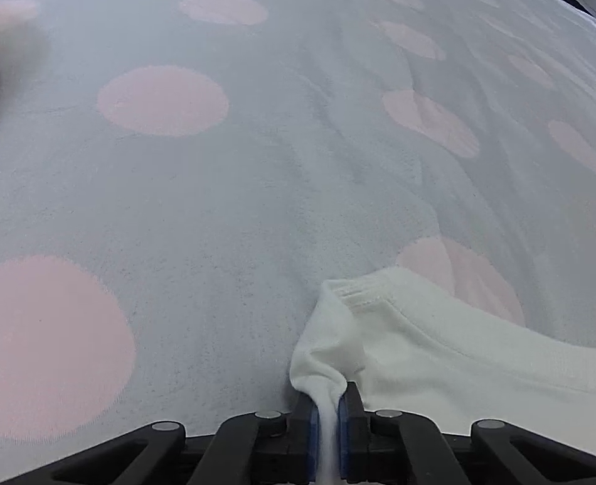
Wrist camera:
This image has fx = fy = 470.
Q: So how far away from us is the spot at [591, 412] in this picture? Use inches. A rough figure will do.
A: about 7 in
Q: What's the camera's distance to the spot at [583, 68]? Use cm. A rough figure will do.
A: about 57 cm
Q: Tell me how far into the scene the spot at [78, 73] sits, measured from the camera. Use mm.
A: about 240 mm
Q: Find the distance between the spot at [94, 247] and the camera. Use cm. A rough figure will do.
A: about 17 cm
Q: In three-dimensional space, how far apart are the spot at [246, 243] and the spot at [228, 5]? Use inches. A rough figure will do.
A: about 10 in
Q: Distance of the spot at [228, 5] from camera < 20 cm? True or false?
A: false
